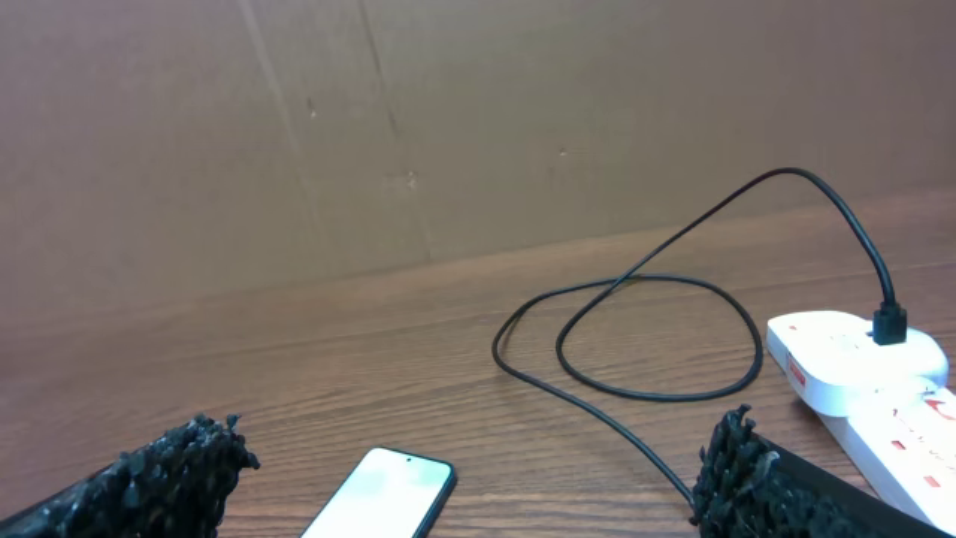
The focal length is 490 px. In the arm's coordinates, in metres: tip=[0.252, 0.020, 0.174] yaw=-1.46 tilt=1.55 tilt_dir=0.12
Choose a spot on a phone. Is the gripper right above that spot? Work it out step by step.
Phone: pixel (386, 502)
Where the gripper would land: below the image
Offset right in the image ≈ -0.100 m
Offset up in the image ≈ 0.144 m
Image right, in the arm's axes = (cos(yaw), sin(yaw)) = (cos(-1.46), sin(-1.46)) = (0.111, -0.994)
Image up, in the arm's axes = (-sin(yaw), cos(yaw)) = (0.994, 0.111)
Move = offset right * image right + offset up * image up = -0.100 * (0.111, -0.994) + 0.144 * (0.994, 0.111) = (0.132, 0.115) m
New position = tip + move = (0.252, 0.020) + (0.132, 0.115) = (0.384, 0.135) m
Length of the move = sqrt(0.132^2 + 0.115^2) = 0.175 m
Lined up (within 0.02 m)? 0.175 >= 0.02, so no
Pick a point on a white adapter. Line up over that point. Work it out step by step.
White adapter: pixel (871, 386)
Where the gripper would land: below the image
Offset right in the image ≈ 0.187 m
Offset up in the image ≈ 0.135 m
Image right, in the arm's axes = (cos(yaw), sin(yaw)) = (cos(-1.46), sin(-1.46)) = (0.111, -0.994)
Image up, in the arm's axes = (-sin(yaw), cos(yaw)) = (0.994, 0.111)
Move = offset right * image right + offset up * image up = 0.187 * (0.111, -0.994) + 0.135 * (0.994, 0.111) = (0.155, -0.171) m
New position = tip + move = (0.252, 0.020) + (0.155, -0.171) = (0.407, -0.151) m
Length of the move = sqrt(0.155^2 + (-0.171)^2) = 0.231 m
Lined up already (within 0.02 m)? 0.231 >= 0.02, so no
